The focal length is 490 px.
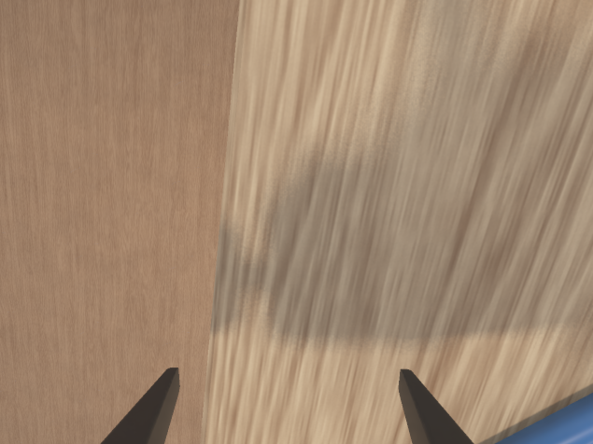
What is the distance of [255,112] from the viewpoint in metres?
0.132

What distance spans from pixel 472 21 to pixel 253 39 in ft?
0.181

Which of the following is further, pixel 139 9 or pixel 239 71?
pixel 139 9

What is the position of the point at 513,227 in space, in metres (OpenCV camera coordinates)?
(0.064, 0.002, 0.146)

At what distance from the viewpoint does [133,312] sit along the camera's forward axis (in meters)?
1.230

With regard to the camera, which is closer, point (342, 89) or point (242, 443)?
point (342, 89)

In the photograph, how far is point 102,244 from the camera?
1158mm

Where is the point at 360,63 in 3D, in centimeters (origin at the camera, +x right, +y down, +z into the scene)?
(1.7, -4.1, 12.8)

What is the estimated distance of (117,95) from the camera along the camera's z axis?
1.025 meters

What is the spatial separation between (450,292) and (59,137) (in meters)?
1.081

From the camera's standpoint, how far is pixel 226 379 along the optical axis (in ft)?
0.548

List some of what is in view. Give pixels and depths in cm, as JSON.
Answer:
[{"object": "marker", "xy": [560, 426], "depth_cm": 16.4}]

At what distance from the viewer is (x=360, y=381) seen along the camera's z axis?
16.8 centimetres

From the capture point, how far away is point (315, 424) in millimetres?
175

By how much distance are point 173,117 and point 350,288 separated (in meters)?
0.963

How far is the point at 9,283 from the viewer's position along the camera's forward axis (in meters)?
1.196

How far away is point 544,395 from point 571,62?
11.0 cm

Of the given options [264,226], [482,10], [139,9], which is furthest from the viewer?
[139,9]
